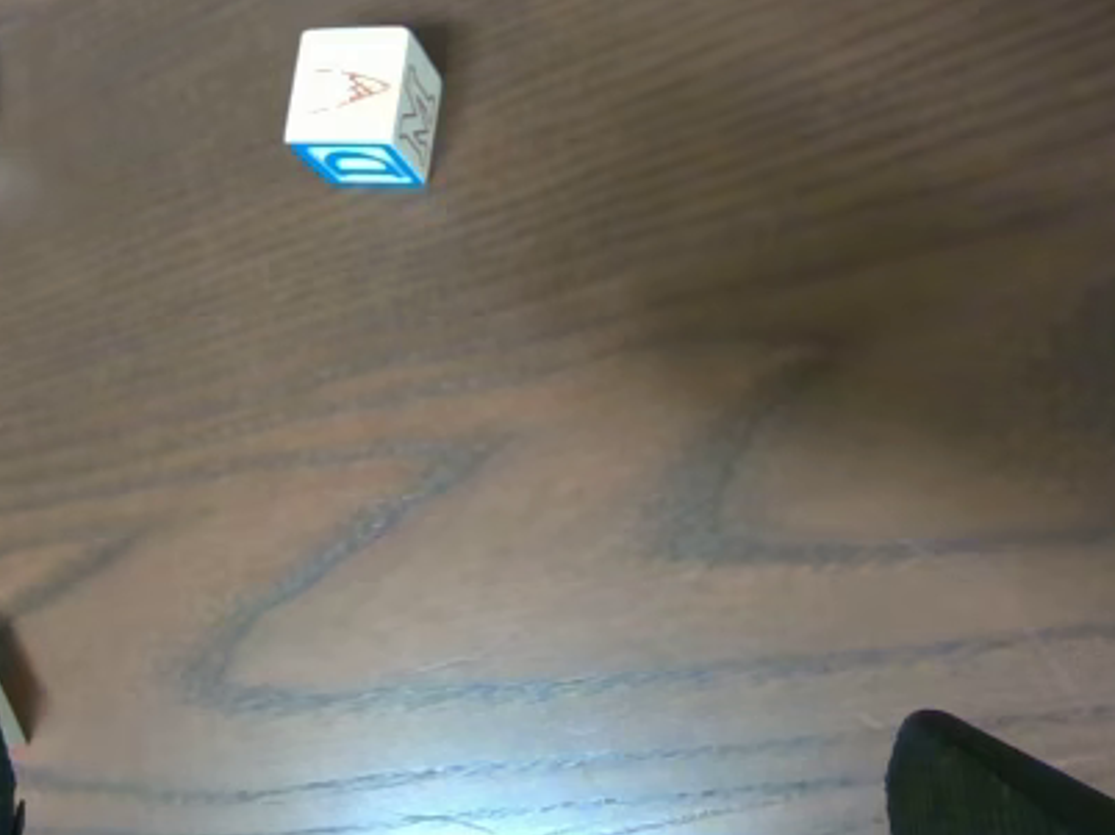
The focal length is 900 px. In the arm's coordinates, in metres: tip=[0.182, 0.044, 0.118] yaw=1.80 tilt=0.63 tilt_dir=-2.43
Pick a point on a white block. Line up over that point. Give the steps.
White block: at (364, 112)
Spot straight below the gripper: (613, 663)
Error right in the picture ≈ -0.054 m
Error up in the picture ≈ 0.135 m
Picture right, in the arm's axes = (cos(yaw), sin(yaw)) = (cos(1.80), sin(1.80)) = (-0.227, 0.974)
Picture up, in the arm's axes = (-sin(yaw), cos(yaw)) = (-0.974, -0.227)
Move = error right × picture right + error up × picture up = -0.054 × (-0.227, 0.974) + 0.135 × (-0.974, -0.227) = (-0.119, -0.083) m
Goal = tip + move = (0.182, 0.044) + (-0.119, -0.083) = (0.063, -0.039) m
Length of the move = √((-0.119)² + (-0.083)²) = 0.145 m
Lined up before moving (within 0.02 m)? 0.145 ≥ 0.02, so no
